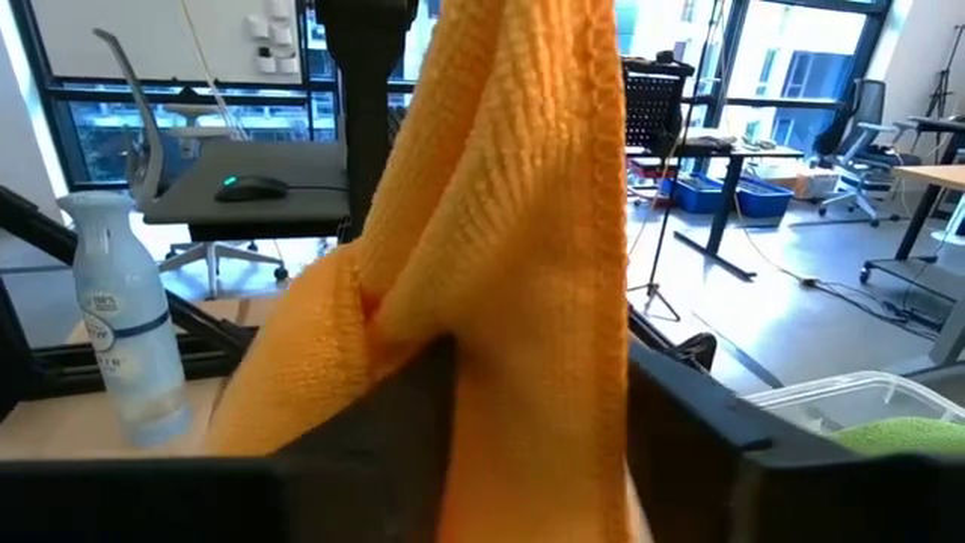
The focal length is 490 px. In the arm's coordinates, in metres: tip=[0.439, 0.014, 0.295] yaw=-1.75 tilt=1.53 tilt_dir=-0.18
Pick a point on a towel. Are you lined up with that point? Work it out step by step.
Towel: at (513, 227)
Where the gripper would land, going straight down: (541, 356)
Offset right in the image ≈ -0.009 m
Offset up in the image ≈ -0.008 m (measured parallel to the ground, though from here the point appears above the landing spot)
Image right, in the arm's axes = (cos(yaw), sin(yaw)) = (cos(-1.75), sin(-1.75)) = (-0.178, -0.984)
Image up, in the arm's axes = (-sin(yaw), cos(yaw)) = (0.984, -0.178)
Move = offset right × image right + offset up × image up = -0.009 × (-0.178, -0.984) + (-0.008) × (0.984, -0.178) = (-0.006, 0.010) m
New position = tip + move = (0.439, 0.014) + (-0.006, 0.010) = (0.433, 0.024) m
Distance to move = √((-0.006)² + 0.010²) = 0.012 m
Lined up (within 0.02 m)? 0.012 < 0.02, so yes
